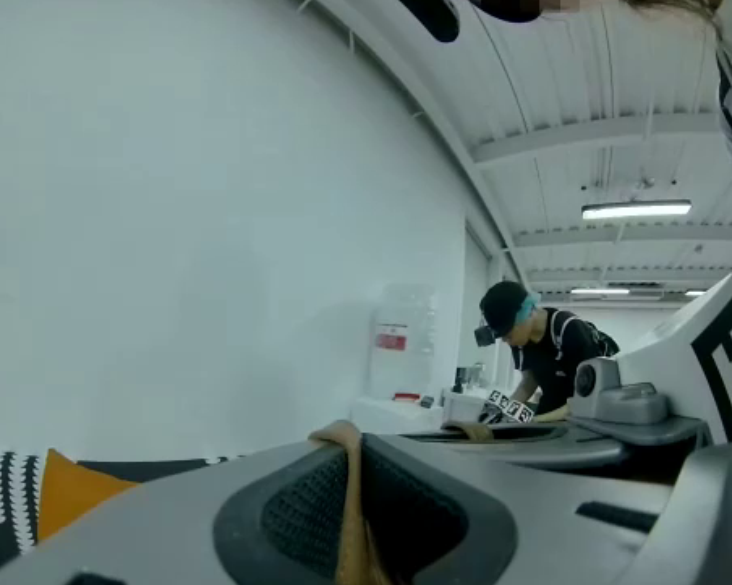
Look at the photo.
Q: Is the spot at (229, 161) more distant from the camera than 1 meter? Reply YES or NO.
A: NO.
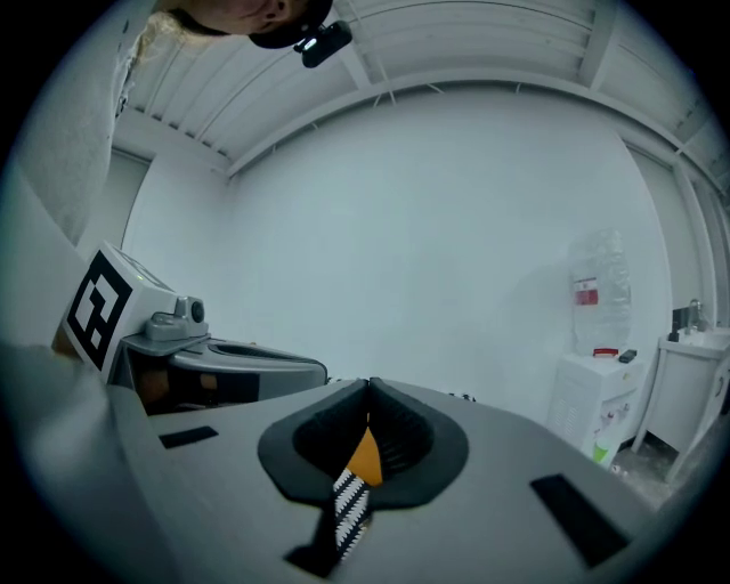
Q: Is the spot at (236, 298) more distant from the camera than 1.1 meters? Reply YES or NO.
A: YES.
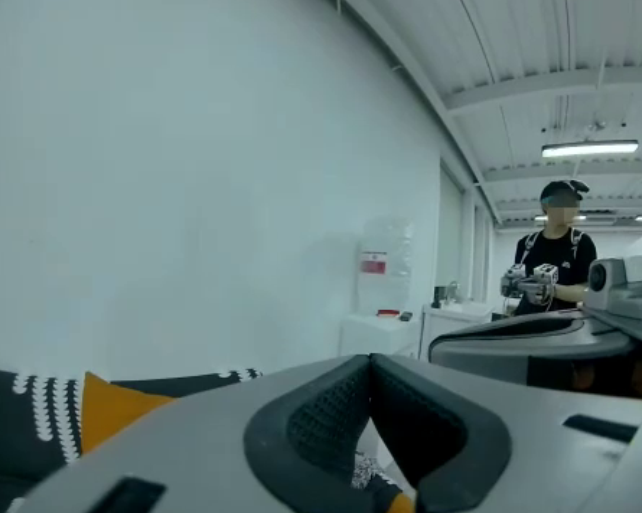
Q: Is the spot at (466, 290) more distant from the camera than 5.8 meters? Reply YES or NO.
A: NO.
